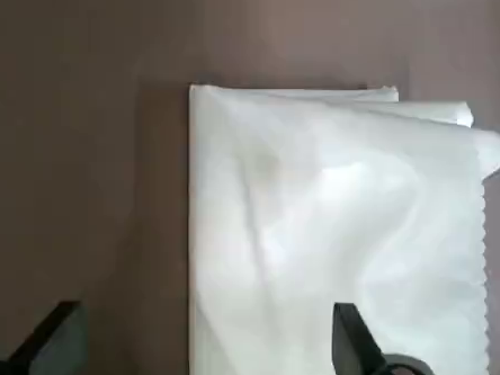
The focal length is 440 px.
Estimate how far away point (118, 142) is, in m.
0.214
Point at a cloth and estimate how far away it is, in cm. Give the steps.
Location: (335, 251)
Edge pixels: (189, 259), (484, 259)
Size in pixels = 484 − 189 = 295 px
True size ≈ 15.7 cm
Depth = focal length × true size / size in pixels = 440 × 15.7 / 295 = 23.4 cm
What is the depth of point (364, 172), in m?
0.216
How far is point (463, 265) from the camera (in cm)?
22.9
